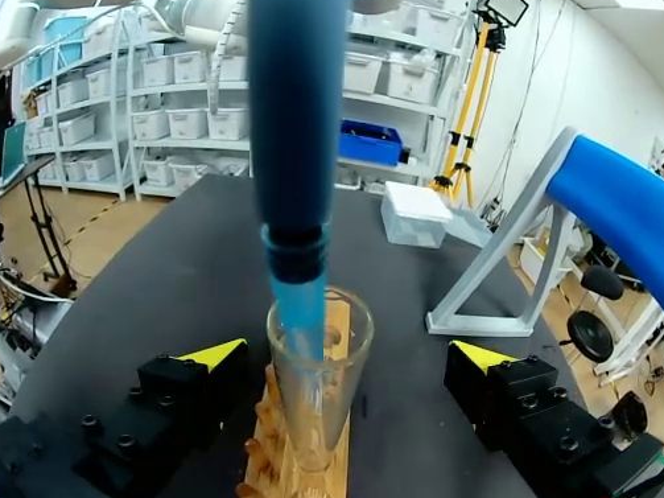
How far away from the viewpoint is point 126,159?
6.386 ft

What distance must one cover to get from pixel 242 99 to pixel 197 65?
53.0cm

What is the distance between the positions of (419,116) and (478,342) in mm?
2081

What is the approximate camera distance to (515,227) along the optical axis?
22.7cm

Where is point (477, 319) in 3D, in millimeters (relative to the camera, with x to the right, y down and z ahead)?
(187, 92, 318)

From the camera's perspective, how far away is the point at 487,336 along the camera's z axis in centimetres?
31.1

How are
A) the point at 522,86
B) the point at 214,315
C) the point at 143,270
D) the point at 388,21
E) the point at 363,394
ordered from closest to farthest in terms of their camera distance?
the point at 363,394
the point at 214,315
the point at 143,270
the point at 388,21
the point at 522,86

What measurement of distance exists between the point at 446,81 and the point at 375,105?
23.52 inches

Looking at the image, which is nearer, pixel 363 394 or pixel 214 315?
pixel 363 394

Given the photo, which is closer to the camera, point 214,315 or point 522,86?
point 214,315

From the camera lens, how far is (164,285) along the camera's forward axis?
322mm

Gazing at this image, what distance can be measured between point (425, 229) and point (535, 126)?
241.7cm

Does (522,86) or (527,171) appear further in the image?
(527,171)

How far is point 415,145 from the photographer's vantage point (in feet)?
6.84

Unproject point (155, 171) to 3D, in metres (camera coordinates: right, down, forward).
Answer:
(-1.468, -0.631, 1.898)

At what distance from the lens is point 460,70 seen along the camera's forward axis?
1.27m

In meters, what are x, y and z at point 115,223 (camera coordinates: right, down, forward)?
(-1.709, -0.190, 1.695)

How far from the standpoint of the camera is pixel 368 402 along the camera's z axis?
9.25 inches

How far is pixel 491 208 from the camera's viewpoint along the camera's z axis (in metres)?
2.25

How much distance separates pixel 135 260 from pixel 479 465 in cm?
50.2

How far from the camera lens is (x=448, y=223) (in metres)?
0.47

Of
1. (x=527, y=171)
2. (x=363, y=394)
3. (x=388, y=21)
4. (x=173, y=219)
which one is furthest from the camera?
(x=527, y=171)

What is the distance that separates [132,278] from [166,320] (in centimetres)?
10.5
